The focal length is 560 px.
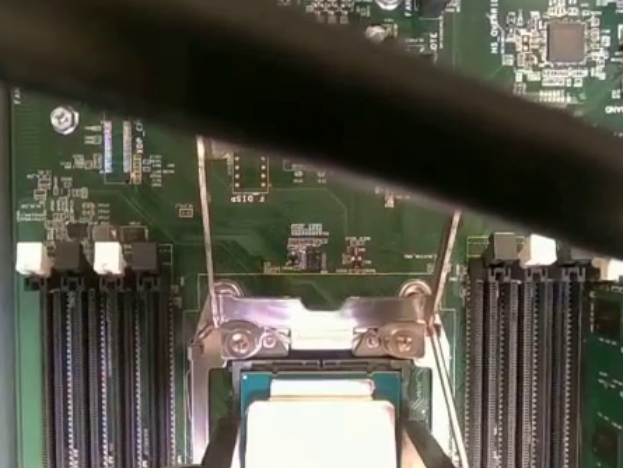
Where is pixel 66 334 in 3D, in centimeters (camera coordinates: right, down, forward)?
(-7.0, 2.9, 15.2)

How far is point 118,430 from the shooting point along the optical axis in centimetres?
15.4

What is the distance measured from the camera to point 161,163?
0.159m

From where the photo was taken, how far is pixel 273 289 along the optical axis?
0.526 feet

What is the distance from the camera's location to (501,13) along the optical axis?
0.167 meters

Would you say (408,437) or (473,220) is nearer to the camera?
(408,437)

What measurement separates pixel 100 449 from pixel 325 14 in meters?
0.142

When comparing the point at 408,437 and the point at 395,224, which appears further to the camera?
the point at 395,224

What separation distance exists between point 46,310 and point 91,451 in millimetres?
43

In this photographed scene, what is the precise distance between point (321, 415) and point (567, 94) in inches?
4.60

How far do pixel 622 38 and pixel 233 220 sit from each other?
4.93 inches

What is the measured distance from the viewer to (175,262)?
0.159 metres

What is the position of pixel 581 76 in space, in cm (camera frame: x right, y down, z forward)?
(7.9, -4.6, 16.8)

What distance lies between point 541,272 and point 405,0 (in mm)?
86

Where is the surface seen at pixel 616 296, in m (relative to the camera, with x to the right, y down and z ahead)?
(0.079, 0.016, 0.148)

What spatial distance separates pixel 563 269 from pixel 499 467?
0.061 metres

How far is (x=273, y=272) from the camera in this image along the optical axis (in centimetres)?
16.0

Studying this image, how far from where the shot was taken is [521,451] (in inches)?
6.37

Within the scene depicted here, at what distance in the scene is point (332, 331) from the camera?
0.156 m

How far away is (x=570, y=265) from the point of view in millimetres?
153
